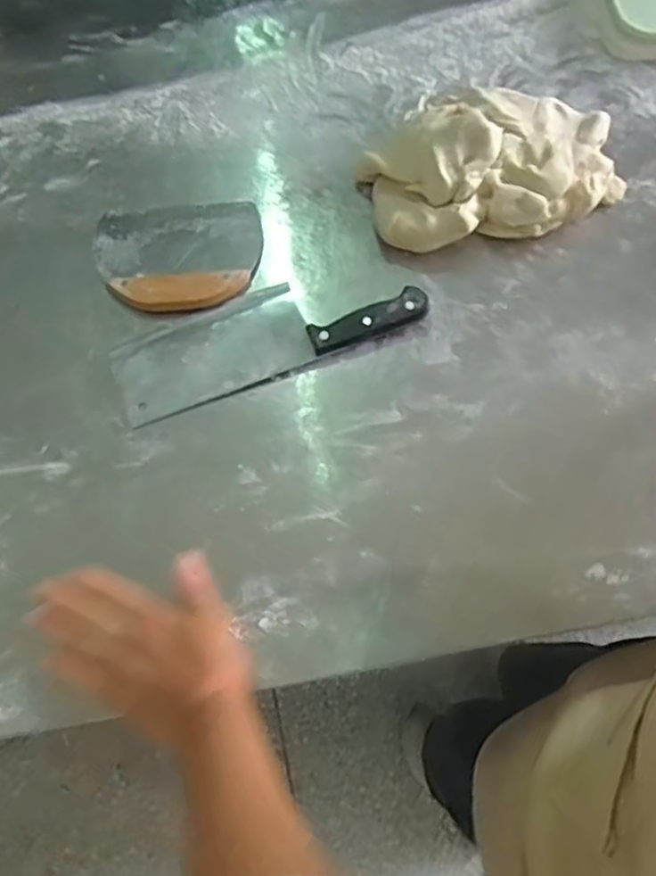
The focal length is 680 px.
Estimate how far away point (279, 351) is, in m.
0.595
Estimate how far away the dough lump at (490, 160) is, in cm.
62.2
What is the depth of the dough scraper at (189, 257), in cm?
62.9
